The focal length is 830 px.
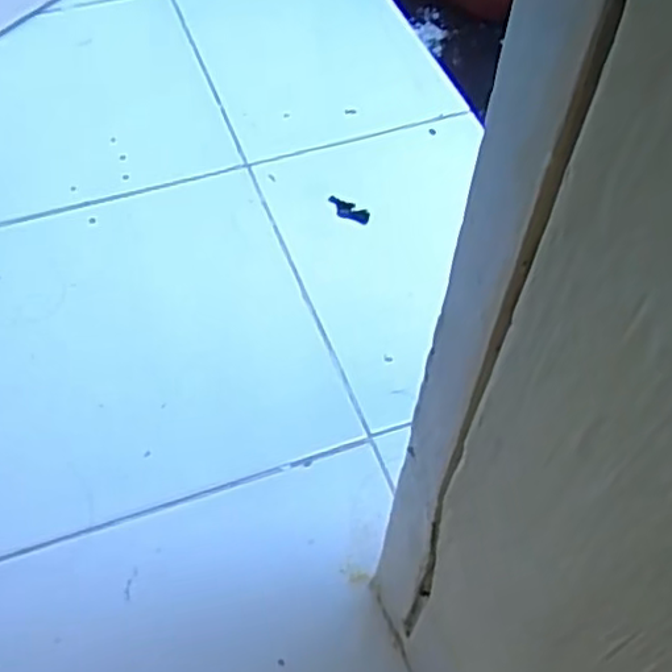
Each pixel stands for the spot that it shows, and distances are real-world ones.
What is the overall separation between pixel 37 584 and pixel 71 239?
11.48 inches

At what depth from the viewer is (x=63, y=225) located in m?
0.700

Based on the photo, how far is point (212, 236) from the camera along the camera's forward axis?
0.694m

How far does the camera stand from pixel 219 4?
915 millimetres

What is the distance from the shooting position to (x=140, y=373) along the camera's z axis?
63.3 cm

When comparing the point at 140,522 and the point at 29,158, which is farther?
the point at 29,158

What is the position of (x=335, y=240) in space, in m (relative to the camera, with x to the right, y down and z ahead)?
(-0.001, -0.083, 0.721)

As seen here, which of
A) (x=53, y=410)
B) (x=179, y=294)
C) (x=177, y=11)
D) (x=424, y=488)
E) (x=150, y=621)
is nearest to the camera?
(x=424, y=488)

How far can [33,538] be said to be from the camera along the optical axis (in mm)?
553

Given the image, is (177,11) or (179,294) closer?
(179,294)

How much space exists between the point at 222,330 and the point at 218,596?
0.208 metres

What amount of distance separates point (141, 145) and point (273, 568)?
56.3cm

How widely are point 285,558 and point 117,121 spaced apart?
577mm

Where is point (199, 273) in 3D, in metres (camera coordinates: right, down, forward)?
(-0.113, -0.052, 0.683)

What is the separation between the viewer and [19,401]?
0.620 m

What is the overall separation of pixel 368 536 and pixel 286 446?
8.6 cm

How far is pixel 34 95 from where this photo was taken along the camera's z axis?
88.1 cm

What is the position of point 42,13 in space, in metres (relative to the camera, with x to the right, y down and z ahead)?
(-0.308, -0.339, 0.854)

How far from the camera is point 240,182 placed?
0.724 metres

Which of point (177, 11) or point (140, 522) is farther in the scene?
point (177, 11)

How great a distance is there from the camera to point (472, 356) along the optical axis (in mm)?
288

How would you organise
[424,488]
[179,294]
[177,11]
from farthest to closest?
[177,11] > [179,294] > [424,488]
